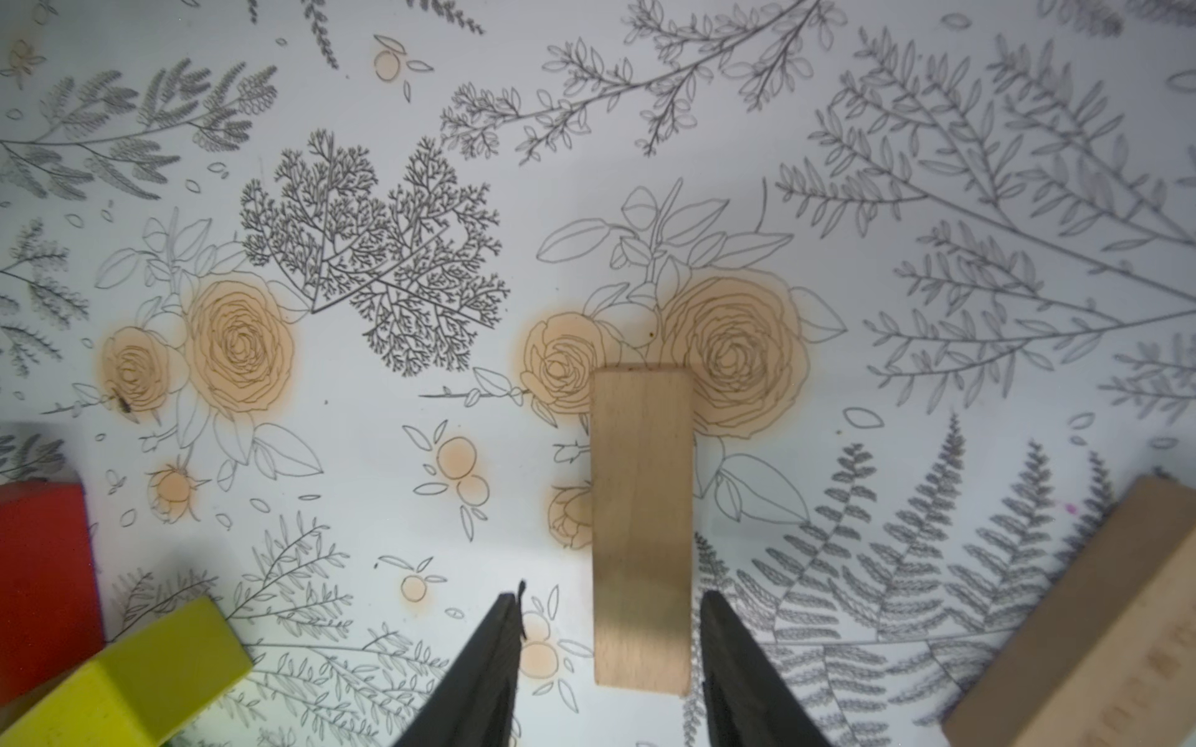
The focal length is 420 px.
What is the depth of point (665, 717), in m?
0.121
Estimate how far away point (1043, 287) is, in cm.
9.6
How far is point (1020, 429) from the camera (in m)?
0.099
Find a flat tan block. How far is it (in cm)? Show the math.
Pixel: (640, 518)
Edge pixels: (591, 530), (692, 530)
Size in the image = 692 - 591 = 101 px
Physical size: about 2.5 cm
Distance from the camera = focal length * physical size / size in the image = 420 * 2.5 / 101 = 10.4 cm
